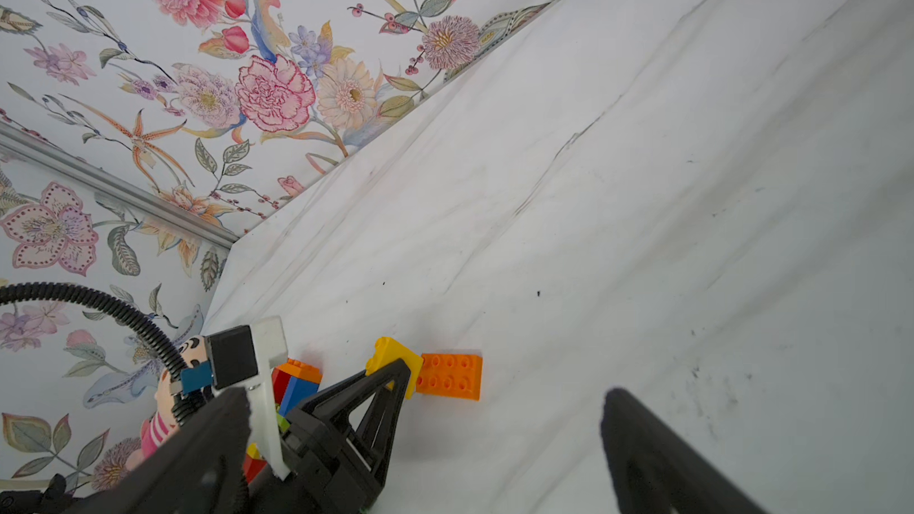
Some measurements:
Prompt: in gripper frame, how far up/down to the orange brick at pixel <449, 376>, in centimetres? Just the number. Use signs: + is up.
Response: -18.1

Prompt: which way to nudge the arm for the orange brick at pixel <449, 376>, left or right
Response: right

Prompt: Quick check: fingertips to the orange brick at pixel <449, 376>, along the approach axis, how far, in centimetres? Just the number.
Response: 16.5

